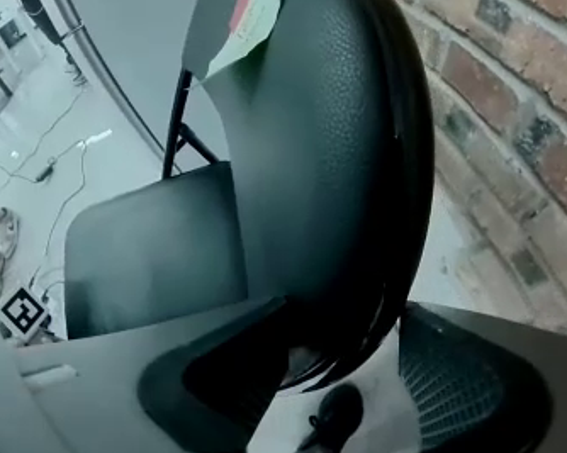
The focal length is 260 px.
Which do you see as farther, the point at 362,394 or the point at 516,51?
the point at 362,394

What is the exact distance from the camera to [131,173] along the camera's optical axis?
1097mm

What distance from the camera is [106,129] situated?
1.253m

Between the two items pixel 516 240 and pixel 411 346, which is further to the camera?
pixel 516 240

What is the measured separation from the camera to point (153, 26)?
48.1cm

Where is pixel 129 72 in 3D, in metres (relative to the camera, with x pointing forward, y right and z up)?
(0.564, -0.419, 0.371)

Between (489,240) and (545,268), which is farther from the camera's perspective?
(489,240)

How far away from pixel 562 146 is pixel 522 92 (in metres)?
0.056

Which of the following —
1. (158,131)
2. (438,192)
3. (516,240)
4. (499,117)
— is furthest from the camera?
(158,131)

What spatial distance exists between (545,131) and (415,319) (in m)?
0.189

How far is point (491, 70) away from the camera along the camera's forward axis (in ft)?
0.481

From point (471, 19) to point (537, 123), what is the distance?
112 millimetres

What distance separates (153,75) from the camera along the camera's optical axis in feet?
1.945

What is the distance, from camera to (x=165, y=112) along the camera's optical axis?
0.706m

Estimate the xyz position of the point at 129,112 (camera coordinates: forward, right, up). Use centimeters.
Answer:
(66.4, -45.5, 30.0)

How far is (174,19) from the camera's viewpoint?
480 millimetres

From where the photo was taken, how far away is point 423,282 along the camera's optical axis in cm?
49.7

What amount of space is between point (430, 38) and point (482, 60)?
0.079m

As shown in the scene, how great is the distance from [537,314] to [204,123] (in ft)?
2.927

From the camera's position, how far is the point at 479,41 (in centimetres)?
14.2

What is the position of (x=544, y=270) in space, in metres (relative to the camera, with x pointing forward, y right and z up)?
(0.176, 0.249, -0.059)

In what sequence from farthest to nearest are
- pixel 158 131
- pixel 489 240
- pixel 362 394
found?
pixel 158 131 > pixel 362 394 > pixel 489 240

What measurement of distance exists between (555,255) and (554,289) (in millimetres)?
42
